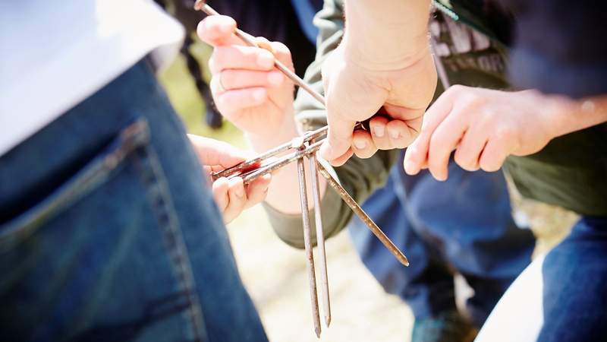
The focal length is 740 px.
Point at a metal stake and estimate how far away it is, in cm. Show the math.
Pixel: (308, 244)
Edge pixels: (302, 147), (317, 337)
Span in the image = √((317 − 302)² + (337 − 147)²) = 191 px
True span ≈ 17.0 cm
Depth = focal length × true span / span in the image = 740 × 17.0 / 191 = 65.9 cm
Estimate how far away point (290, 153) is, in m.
0.69
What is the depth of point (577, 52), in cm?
46.4
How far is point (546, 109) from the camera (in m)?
0.72
